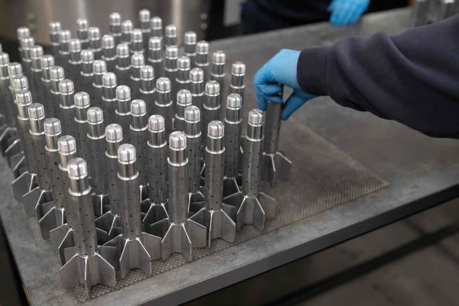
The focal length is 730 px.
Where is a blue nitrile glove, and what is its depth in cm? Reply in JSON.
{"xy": [276, 81], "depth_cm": 111.8}
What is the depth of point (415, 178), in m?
1.176
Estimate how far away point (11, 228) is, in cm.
105.3
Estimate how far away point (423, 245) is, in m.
1.440
